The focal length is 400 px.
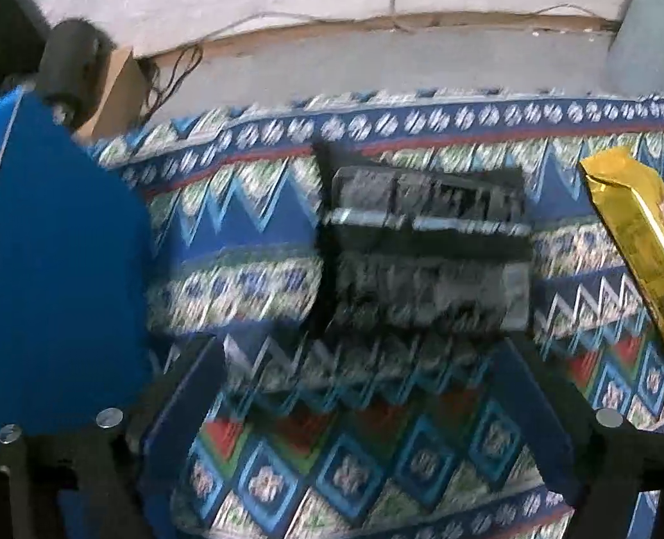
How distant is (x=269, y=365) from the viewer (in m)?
0.165

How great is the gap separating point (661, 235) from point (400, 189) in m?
0.141

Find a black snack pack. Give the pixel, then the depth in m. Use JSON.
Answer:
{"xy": [425, 247], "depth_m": 0.154}

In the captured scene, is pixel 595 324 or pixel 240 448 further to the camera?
pixel 595 324

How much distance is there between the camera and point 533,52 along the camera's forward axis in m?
0.661

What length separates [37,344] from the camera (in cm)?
10.4

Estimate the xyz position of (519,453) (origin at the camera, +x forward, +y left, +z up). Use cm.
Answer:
(16.2, -8.9, -9.2)

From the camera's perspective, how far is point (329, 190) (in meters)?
0.155

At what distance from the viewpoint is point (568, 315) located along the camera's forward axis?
17.8 cm

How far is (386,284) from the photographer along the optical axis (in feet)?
0.494

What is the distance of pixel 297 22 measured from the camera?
67.7 centimetres

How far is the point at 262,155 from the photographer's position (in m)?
0.189

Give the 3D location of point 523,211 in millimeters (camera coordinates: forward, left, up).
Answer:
(166, -88, 26)

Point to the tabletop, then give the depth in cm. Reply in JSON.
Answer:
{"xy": [489, 516], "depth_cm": 15.2}

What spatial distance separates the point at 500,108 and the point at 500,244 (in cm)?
8.4

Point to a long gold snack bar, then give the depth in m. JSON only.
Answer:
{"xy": [656, 272], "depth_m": 0.156}

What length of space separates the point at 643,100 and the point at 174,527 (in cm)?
37.5

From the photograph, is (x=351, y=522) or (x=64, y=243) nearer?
(x=64, y=243)

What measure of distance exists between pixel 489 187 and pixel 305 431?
5.25 inches

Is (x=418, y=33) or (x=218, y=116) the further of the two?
(x=418, y=33)

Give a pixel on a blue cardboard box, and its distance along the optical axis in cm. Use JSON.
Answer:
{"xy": [59, 285], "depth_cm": 12.2}
